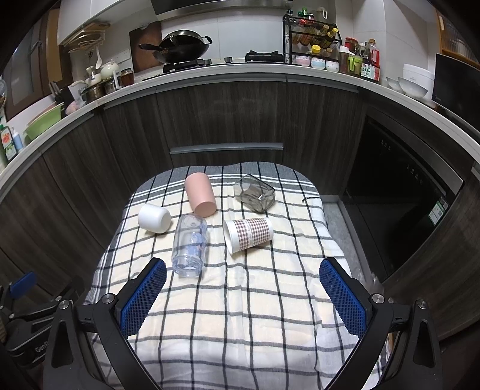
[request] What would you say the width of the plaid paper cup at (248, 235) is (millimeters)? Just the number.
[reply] 57
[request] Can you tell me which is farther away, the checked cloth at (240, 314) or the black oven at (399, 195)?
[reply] black oven
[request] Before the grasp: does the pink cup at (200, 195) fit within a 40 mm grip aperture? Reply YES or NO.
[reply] NO
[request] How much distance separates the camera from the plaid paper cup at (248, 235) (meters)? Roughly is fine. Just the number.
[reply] 0.35
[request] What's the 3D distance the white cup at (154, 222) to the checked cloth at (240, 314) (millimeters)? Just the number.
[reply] 269
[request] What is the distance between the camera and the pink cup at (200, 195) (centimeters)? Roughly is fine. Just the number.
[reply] 44
